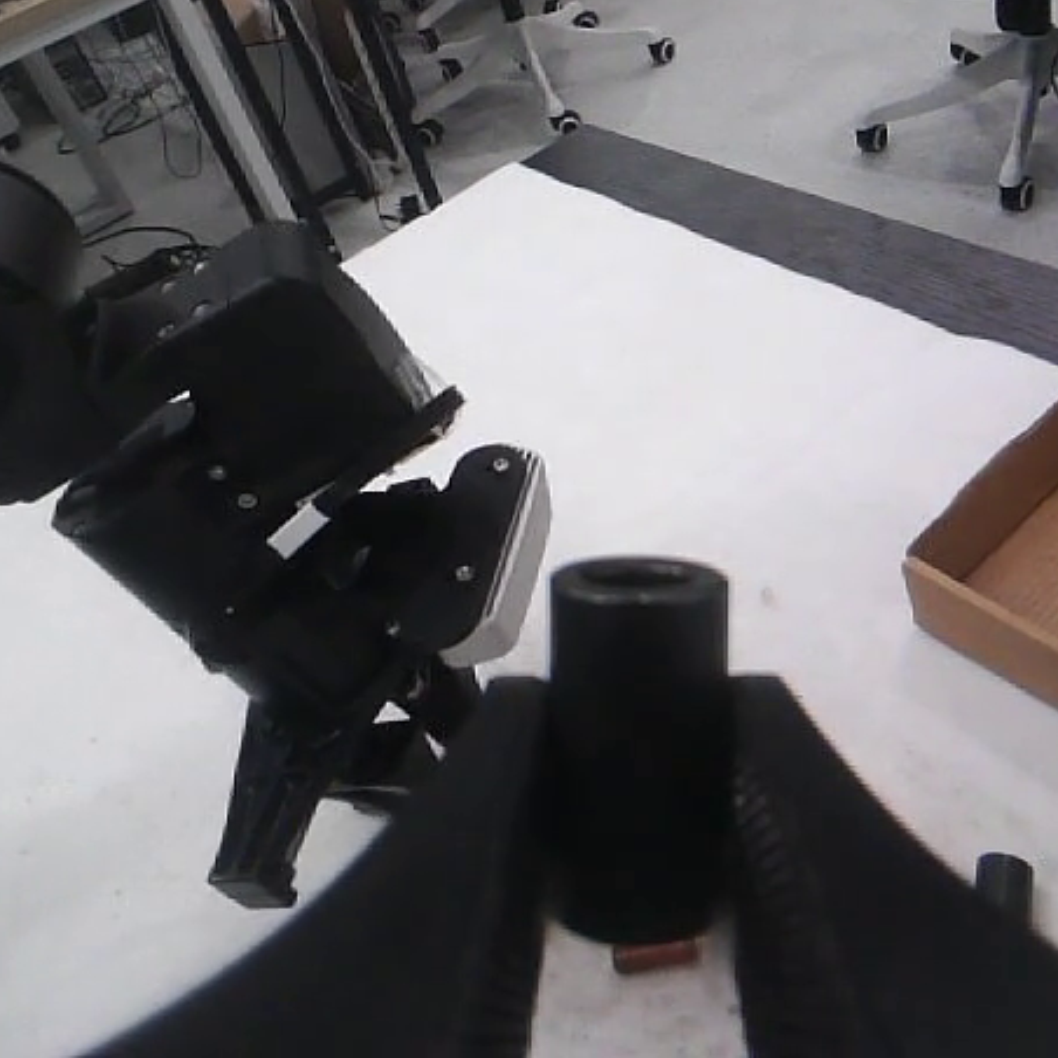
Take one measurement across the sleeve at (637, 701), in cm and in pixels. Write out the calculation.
Actual size ≈ 3.5 cm
Endpoints: (637, 558), (637, 944)
Size in the image = 944 - 558 = 386 px
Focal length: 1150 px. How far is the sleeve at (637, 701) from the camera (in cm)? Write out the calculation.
Depth = focal length × actual size / size in the image = 1150 × 3.5 / 386 = 10.4 cm
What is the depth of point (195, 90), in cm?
207.9
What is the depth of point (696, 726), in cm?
10.6
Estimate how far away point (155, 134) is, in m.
3.125
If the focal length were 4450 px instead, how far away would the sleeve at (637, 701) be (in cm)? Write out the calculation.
Depth = focal length × actual size / size in the image = 4450 × 3.5 / 386 = 40.3 cm
